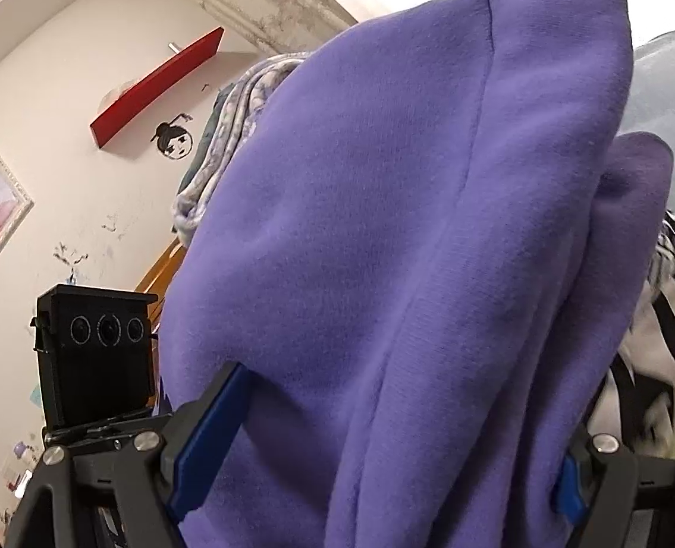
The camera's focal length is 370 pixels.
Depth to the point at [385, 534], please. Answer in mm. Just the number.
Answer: 74
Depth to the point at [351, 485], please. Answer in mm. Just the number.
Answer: 84
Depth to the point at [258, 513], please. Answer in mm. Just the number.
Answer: 106
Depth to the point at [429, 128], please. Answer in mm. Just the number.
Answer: 101
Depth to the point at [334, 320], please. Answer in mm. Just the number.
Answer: 105
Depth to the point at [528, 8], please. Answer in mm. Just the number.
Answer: 78
